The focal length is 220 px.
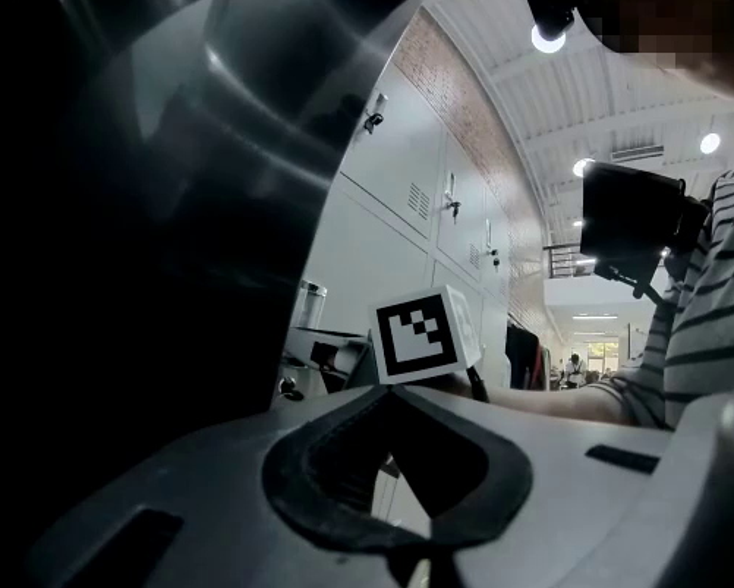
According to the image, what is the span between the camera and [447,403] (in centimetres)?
8.1

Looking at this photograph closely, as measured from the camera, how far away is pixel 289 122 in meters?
0.085

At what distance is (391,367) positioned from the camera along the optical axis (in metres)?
0.155

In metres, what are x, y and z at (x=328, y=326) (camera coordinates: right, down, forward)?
(-0.052, 0.044, 0.296)

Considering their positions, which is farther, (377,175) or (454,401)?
(377,175)

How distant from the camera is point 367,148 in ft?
1.149

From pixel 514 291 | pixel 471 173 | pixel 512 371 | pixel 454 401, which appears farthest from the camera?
pixel 514 291

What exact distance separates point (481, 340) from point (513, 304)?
2266 millimetres

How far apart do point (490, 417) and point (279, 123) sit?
0.148 metres

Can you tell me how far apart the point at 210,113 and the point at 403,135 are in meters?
0.479

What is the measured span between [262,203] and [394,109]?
51.7 cm

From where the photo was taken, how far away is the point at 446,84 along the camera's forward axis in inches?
64.42

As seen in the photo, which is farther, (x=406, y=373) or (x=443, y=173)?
(x=443, y=173)

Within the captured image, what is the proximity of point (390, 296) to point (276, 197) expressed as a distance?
0.997ft

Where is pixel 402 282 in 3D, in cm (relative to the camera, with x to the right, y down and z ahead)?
(6.4, -2.1, 39.5)

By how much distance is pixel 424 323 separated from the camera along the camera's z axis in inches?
6.03

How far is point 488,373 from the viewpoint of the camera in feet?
2.170

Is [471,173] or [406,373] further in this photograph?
[471,173]

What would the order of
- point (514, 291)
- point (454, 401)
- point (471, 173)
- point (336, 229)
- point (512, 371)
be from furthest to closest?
1. point (514, 291)
2. point (512, 371)
3. point (471, 173)
4. point (336, 229)
5. point (454, 401)

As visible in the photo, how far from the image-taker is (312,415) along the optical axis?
2.97 inches

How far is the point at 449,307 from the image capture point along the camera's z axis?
0.150 meters

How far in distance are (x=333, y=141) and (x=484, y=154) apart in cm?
286.5

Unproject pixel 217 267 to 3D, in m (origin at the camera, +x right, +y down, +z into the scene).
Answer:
(-0.053, -0.009, 0.070)
